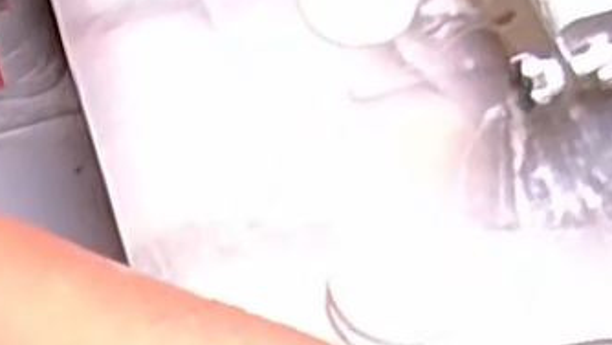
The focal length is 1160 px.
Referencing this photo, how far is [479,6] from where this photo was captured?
727 millimetres

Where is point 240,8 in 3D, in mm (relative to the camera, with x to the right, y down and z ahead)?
(-40, -100, 717)

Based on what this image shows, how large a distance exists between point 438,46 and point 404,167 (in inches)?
3.59

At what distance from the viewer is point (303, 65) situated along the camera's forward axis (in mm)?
697

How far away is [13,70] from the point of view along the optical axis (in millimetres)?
1563

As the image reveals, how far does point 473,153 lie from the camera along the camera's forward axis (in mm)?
675

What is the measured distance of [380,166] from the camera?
2.205ft

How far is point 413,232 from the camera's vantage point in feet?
2.158

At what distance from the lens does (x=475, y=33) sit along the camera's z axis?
0.724 metres

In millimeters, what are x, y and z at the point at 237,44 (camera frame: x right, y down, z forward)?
(-41, -76, 702)

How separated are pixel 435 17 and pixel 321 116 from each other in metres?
0.103

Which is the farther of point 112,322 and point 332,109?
point 332,109

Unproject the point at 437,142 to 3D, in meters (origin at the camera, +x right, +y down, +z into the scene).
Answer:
(0.076, -0.017, 0.680)

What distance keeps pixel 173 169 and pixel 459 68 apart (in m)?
0.185

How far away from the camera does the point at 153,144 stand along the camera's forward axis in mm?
681

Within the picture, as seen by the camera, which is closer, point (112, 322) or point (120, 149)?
point (112, 322)

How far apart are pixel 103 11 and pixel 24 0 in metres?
0.824

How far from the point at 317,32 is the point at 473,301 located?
0.634 feet

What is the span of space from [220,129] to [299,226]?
75 millimetres

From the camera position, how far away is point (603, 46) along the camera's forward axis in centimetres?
59.4
